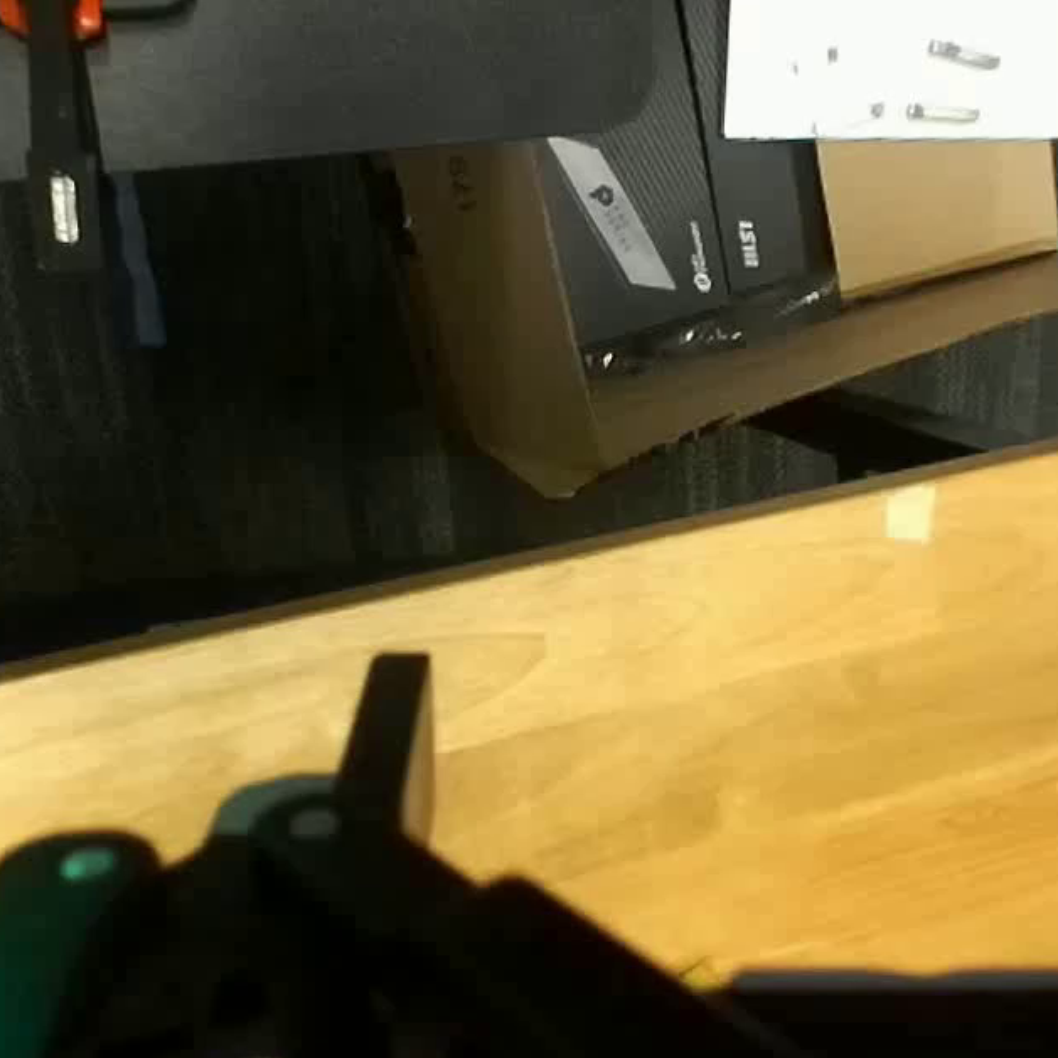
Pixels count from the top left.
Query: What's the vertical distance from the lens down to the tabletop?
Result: about 0.463 m
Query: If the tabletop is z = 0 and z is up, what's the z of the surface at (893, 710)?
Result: about 0.000 m
